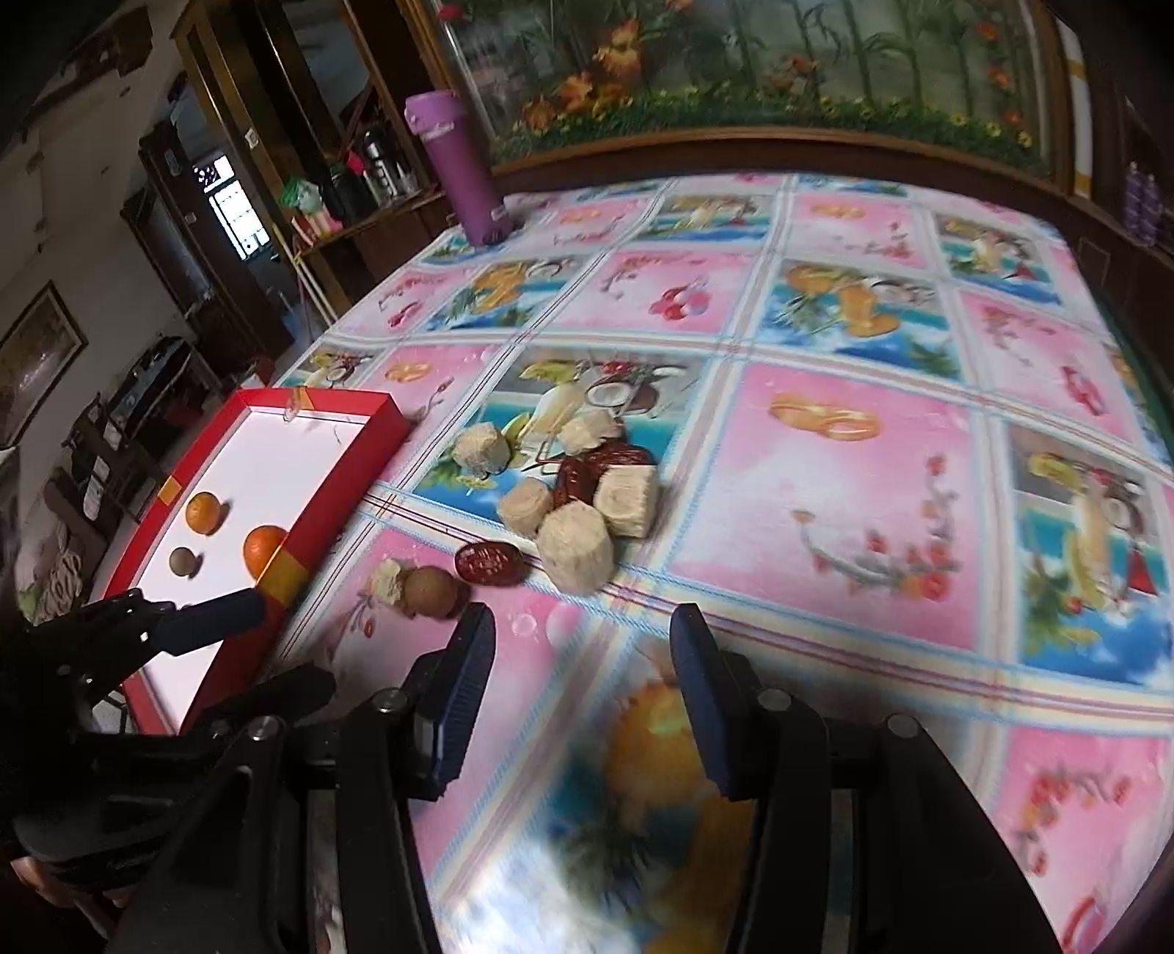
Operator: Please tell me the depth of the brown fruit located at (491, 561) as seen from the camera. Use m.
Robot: 0.170 m.
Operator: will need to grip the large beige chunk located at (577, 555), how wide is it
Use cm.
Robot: 2.4 cm.
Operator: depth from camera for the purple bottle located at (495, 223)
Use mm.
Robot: 469 mm.
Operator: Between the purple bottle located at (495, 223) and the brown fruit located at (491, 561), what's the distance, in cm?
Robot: 46.9 cm.
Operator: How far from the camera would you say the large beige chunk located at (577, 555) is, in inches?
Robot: 5.9 in.
